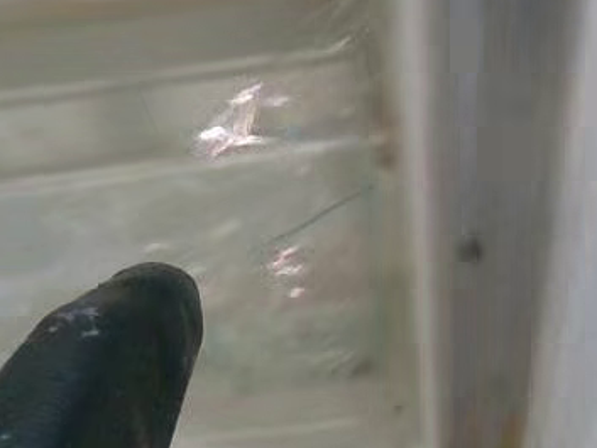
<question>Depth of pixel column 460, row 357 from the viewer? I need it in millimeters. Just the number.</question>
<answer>318</answer>
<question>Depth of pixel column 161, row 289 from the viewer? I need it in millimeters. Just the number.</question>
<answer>93</answer>
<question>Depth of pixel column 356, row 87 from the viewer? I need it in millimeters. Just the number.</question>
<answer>440</answer>
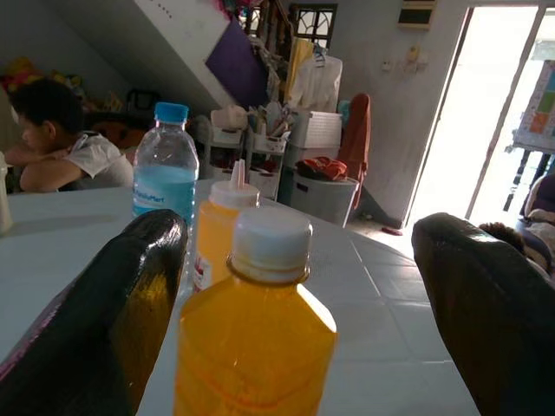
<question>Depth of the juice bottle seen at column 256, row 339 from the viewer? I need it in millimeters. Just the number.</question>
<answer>118</answer>
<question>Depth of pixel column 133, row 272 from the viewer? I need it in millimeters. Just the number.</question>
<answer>65</answer>
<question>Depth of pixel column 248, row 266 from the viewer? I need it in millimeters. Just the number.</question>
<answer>123</answer>
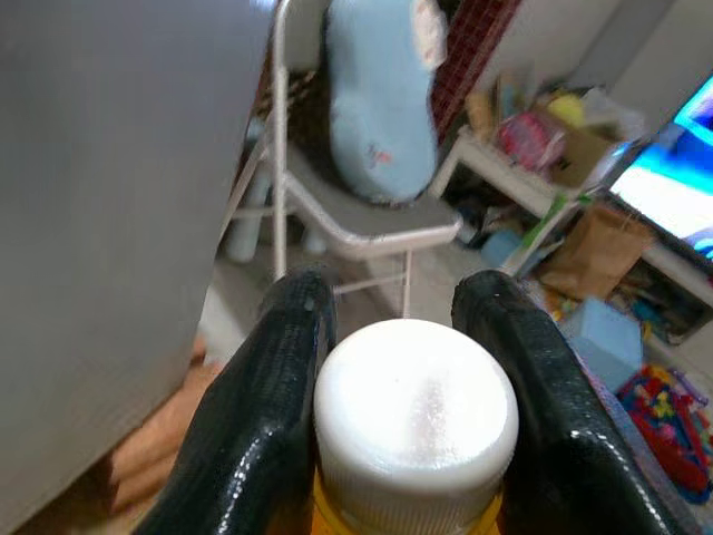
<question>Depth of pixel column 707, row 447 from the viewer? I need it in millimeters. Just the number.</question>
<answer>1482</answer>
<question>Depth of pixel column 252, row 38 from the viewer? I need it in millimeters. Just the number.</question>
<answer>386</answer>
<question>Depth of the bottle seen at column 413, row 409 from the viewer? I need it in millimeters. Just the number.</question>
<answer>62</answer>
